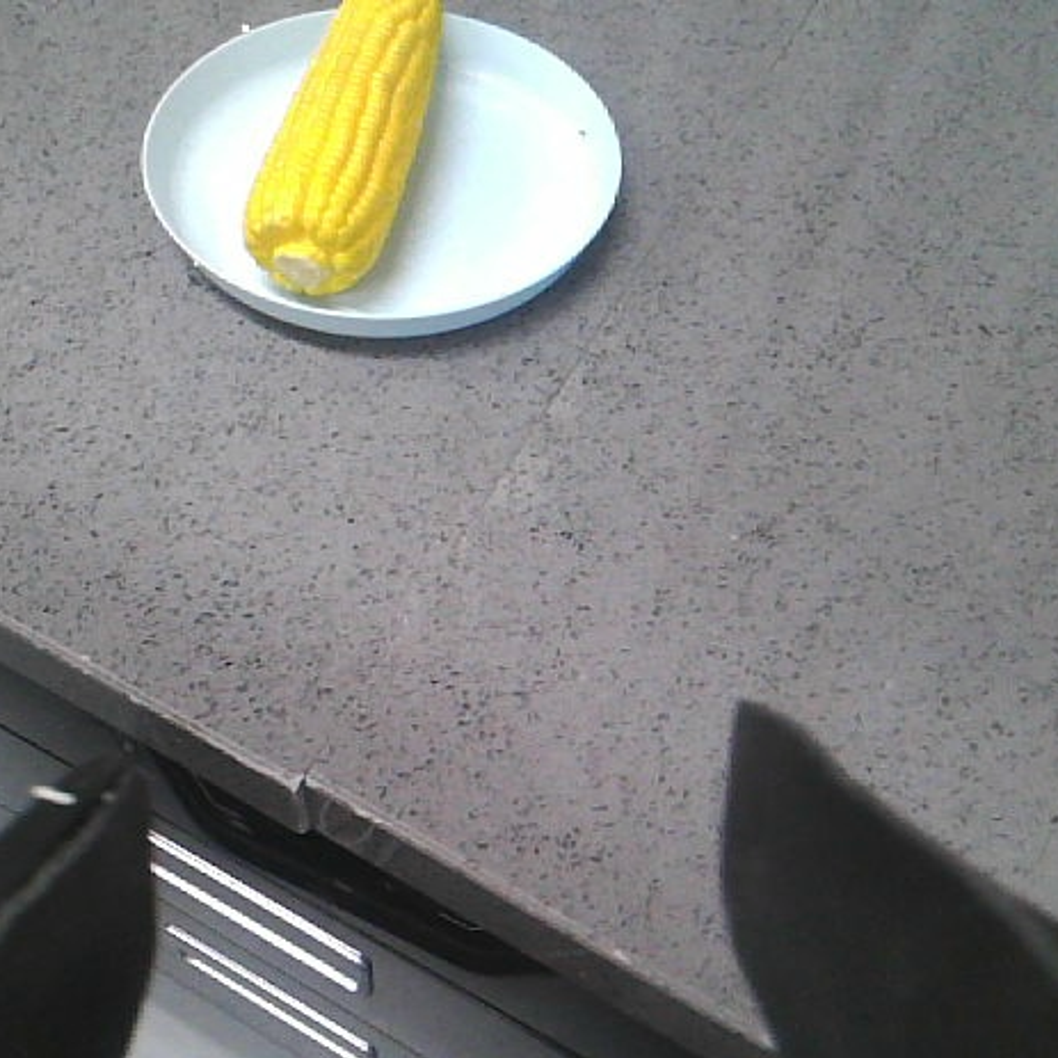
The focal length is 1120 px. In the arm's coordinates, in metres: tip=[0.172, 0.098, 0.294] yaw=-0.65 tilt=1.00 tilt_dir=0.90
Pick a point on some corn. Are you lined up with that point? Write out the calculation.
Corn: pixel (343, 135)
Going straight down, the gripper lands: below the picture
Gap right in the picture ≈ -0.027 m
Gap up in the picture ≈ 0.302 m
Picture right, in the arm's axes = (cos(yaw), sin(yaw)) = (cos(-0.65), sin(-0.65)) = (0.796, -0.605)
Picture up, in the arm's axes = (-sin(yaw), cos(yaw)) = (0.605, 0.796)
Move = gap right × picture right + gap up × picture up = -0.027 × (0.796, -0.605) + 0.302 × (0.605, 0.796) = (0.161, 0.257) m
Target = tip + move = (0.172, 0.098) + (0.161, 0.257) = (0.333, 0.355) m
Length of the move = √(0.161² + 0.257²) = 0.303 m
Lined up (within 0.02 m)? 0.303 ≥ 0.02, so no
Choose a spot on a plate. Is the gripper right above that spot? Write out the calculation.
Plate: pixel (510, 197)
Going straight down, the gripper lands: below the picture
Gap right in the picture ≈ 0.036 m
Gap up in the picture ≈ 0.330 m
Picture right, in the arm's axes = (cos(yaw), sin(yaw)) = (cos(-0.65), sin(-0.65)) = (0.796, -0.605)
Picture up, in the arm's axes = (-sin(yaw), cos(yaw)) = (0.605, 0.796)
Move = gap right × picture right + gap up × picture up = 0.036 × (0.796, -0.605) + 0.330 × (0.605, 0.796) = (0.228, 0.241) m
Target = tip + move = (0.172, 0.098) + (0.228, 0.241) = (0.400, 0.339) m
Length of the move = √(0.228² + 0.241²) = 0.332 m
Lined up (within 0.02 m)? 0.332 ≥ 0.02, so no
